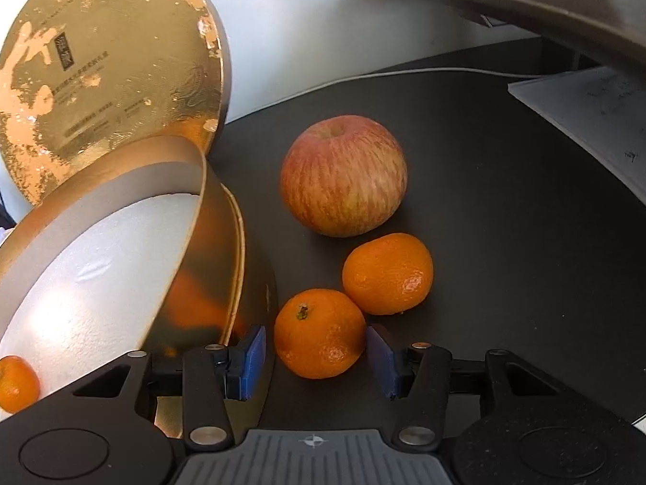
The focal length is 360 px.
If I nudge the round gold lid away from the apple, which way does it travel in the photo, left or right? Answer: Left.
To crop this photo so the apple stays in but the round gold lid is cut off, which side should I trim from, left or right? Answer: Left.
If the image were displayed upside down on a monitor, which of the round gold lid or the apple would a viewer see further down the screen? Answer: The round gold lid.
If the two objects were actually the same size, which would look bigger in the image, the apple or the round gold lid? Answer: The apple.
